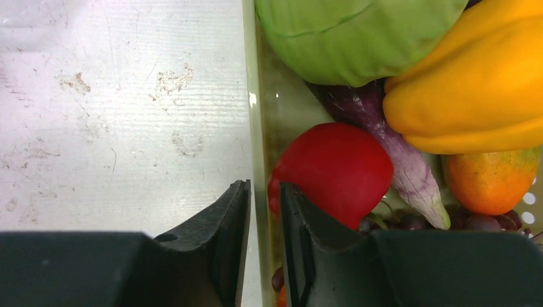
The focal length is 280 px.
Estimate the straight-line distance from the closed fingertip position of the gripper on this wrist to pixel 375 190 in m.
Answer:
0.060

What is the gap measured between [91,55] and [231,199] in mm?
175

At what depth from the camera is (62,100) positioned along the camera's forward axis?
20.4cm

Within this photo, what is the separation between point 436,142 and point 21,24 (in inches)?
11.34

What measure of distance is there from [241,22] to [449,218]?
21.7 cm

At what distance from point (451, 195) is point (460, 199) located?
1.4cm

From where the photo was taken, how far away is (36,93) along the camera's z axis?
20.2 cm

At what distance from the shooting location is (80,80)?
204 mm

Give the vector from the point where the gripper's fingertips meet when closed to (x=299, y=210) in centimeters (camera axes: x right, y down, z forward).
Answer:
(1.3, 0.2, -5.2)

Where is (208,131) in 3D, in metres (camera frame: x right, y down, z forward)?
(-0.047, -0.017, 0.215)

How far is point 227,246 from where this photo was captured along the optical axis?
0.085 meters

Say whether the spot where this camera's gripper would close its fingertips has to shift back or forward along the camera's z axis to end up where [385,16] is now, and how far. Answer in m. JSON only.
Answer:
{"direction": "back", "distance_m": 0.046}

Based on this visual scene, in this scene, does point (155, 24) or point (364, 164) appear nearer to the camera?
point (364, 164)

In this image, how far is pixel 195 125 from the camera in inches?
8.43

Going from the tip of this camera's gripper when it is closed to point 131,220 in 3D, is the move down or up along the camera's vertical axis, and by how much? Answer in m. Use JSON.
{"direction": "down", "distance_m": 0.035}

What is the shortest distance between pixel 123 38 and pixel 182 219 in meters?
0.144

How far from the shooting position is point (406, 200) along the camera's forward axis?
20.1 cm

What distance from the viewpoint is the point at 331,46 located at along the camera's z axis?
0.391 ft

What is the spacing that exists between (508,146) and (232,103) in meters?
0.170

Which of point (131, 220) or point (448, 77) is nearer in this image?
point (448, 77)

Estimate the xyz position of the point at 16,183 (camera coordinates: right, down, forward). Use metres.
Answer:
(-0.190, 0.023, 0.207)

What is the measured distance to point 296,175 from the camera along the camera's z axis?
151mm

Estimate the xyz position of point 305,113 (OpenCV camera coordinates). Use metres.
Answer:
(0.027, -0.030, 0.210)

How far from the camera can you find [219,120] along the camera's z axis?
215mm

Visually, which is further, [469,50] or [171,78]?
[171,78]
